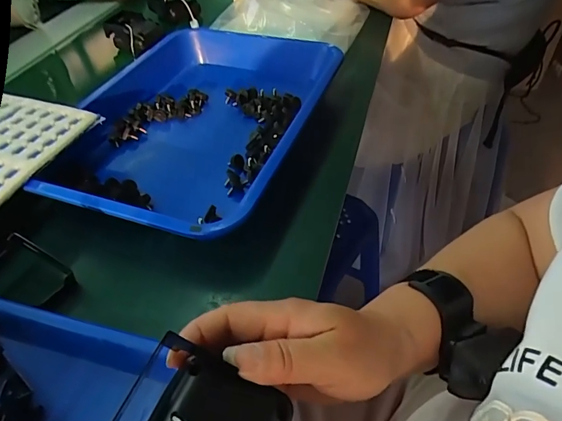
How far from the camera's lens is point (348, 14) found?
67.6cm

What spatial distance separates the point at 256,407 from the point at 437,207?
1031 mm

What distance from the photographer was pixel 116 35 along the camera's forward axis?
0.697m

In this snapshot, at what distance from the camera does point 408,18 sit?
2.468 feet

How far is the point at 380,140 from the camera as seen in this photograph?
1003mm

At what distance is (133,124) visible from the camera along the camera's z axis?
0.509 meters

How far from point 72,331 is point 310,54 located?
44.1 centimetres

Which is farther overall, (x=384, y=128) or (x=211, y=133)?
(x=384, y=128)

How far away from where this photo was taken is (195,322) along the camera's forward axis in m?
0.227

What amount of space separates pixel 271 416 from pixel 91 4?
0.940 m

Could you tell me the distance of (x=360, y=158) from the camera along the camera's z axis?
3.484 ft

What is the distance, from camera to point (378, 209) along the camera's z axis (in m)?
1.205

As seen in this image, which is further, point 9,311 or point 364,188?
point 364,188

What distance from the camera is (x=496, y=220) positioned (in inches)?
13.86

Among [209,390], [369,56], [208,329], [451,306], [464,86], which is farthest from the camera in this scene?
[464,86]

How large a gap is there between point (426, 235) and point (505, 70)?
1.639 ft

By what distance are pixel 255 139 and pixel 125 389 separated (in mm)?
287

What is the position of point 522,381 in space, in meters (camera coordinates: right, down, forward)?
(0.119, 0.084, 0.203)

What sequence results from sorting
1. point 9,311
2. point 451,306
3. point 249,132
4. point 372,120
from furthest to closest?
point 372,120 > point 249,132 > point 9,311 > point 451,306

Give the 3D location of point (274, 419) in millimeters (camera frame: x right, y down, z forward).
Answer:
(-3, 103, 203)

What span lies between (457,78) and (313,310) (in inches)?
29.53

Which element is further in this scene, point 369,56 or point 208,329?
point 369,56

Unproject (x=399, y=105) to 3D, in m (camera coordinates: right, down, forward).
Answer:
(0.256, -0.227, 0.889)
